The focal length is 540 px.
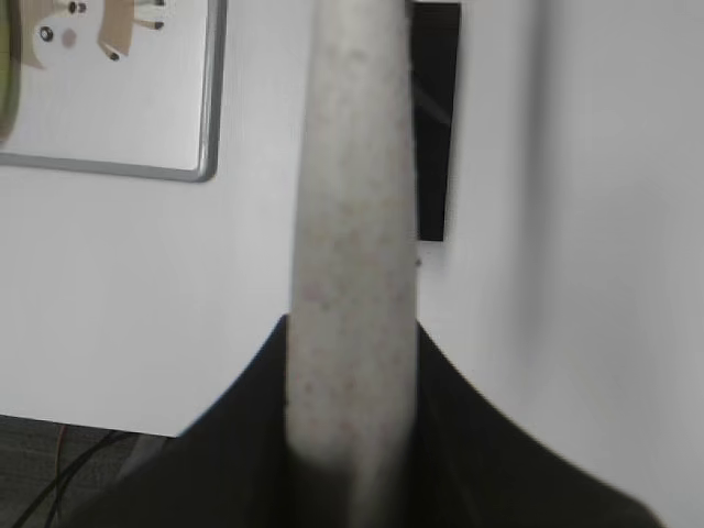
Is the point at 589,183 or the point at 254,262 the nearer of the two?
the point at 589,183

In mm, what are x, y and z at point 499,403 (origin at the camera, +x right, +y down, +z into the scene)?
(102, 112, 380)

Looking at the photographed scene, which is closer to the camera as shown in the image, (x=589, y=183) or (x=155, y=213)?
(x=589, y=183)

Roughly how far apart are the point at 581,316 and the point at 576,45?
0.588 feet

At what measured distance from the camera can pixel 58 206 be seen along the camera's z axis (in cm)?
40.4

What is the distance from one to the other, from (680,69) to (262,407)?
0.374m

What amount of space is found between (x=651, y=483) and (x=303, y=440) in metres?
0.387

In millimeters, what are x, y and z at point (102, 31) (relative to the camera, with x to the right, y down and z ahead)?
(-177, -150, 384)

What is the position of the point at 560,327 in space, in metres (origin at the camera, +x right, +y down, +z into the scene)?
(0.141, 0.057, 0.371)

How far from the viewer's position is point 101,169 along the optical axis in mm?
394

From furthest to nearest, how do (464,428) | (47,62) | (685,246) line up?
(47,62), (685,246), (464,428)

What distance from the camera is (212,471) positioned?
6.5cm

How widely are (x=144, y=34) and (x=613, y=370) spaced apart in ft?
1.304

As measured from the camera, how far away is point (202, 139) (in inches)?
15.08

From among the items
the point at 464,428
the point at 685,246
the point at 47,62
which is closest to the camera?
the point at 464,428

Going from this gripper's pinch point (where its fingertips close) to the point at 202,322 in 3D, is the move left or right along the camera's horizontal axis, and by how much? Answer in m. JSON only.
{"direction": "left", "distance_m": 0.110}

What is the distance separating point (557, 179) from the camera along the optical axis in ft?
1.193

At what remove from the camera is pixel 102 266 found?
404 mm

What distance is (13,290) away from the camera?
41.4cm

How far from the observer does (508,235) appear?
0.370 metres

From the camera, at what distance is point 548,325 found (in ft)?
1.220

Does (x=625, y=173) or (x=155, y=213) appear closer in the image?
(x=625, y=173)

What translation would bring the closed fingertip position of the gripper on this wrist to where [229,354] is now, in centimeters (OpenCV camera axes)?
(-9.1, 5.7, 27.8)

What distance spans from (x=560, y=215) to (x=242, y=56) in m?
0.245

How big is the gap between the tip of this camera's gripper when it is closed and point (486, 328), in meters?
0.274

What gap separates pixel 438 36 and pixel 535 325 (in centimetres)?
20.6

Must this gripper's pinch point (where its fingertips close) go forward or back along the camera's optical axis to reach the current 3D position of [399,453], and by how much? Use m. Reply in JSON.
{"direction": "back", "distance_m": 0.041}
